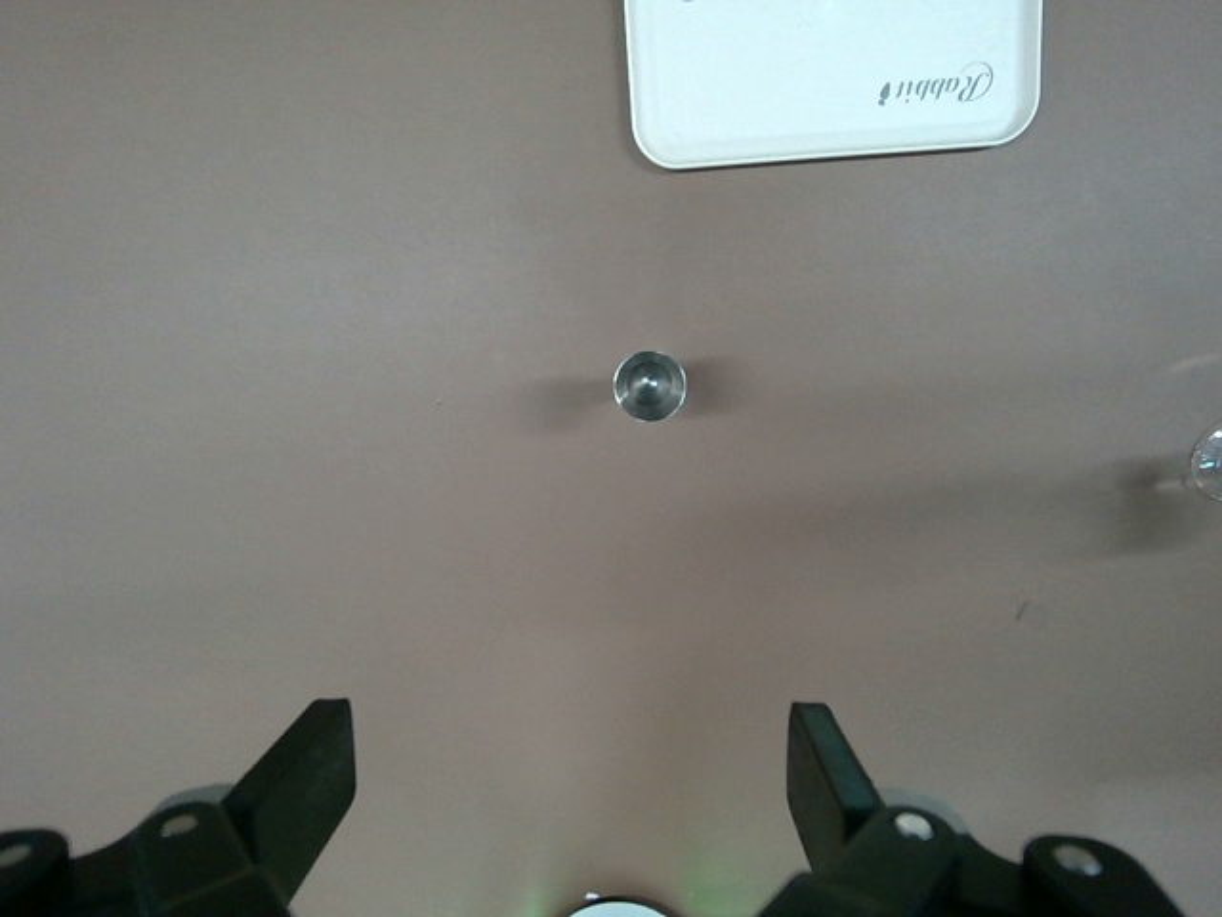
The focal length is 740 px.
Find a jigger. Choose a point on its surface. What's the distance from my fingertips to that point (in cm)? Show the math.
Where the fingertips would meet: pixel (570, 746), depth ≈ 16.4 cm
Jigger: pixel (652, 386), depth ≈ 49.4 cm
Ahead = object depth − fingertip depth = 49.4 − 16.4 = 33.0 cm
Right of the fingertips ≈ 3.4 cm
Down from the fingertips ≈ -11.5 cm
Distance = √(ahead² + right² + down²) = √(33.0² + 3.4² + (-11.5)²) = 35.1 cm
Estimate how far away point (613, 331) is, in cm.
59.5
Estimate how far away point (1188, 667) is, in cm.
64.7
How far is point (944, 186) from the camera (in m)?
0.573
